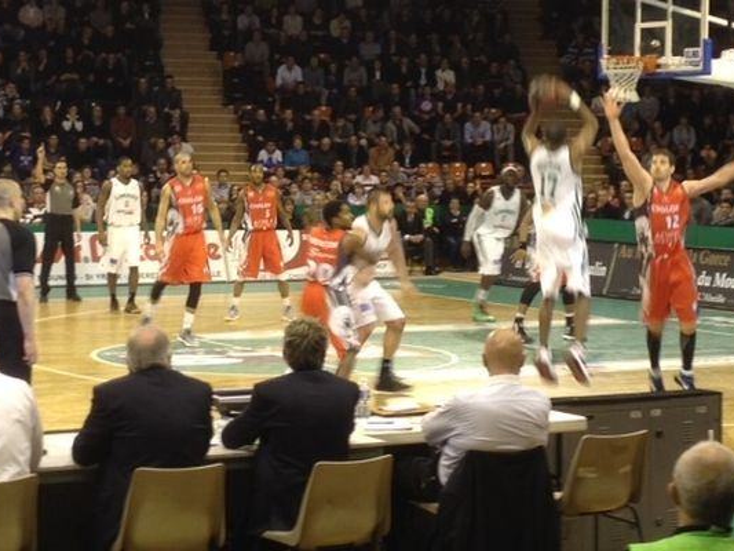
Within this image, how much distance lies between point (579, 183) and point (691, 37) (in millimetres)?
5695

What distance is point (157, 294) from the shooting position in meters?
16.9

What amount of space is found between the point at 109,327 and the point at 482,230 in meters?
4.85

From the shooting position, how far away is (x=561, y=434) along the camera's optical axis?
27.5ft

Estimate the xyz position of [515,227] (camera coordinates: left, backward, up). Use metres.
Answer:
(-1.93, -19.62, 0.62)

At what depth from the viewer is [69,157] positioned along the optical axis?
26.9m

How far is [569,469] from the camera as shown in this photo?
8097mm

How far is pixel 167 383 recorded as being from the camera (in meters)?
6.93

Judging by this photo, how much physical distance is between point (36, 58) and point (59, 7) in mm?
1914

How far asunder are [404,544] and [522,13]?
29.0 meters

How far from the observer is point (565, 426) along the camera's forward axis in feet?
26.1

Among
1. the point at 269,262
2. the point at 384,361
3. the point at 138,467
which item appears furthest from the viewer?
the point at 269,262

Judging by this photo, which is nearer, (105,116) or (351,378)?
(351,378)

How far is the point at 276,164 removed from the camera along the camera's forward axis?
93.9 feet

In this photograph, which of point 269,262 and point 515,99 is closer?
point 269,262

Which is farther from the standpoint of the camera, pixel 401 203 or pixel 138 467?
pixel 401 203

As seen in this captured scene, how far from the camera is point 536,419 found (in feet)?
22.8

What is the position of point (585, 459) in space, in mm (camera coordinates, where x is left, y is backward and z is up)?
(-1103, -7601, -926)

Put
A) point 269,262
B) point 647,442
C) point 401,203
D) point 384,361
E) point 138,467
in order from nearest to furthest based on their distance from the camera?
point 138,467 → point 647,442 → point 384,361 → point 269,262 → point 401,203

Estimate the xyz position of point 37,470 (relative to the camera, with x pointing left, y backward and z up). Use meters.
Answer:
(1.49, -6.84, -0.88)

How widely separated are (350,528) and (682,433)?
277 centimetres

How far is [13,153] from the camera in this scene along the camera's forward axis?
26025 mm

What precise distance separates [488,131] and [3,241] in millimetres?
21440
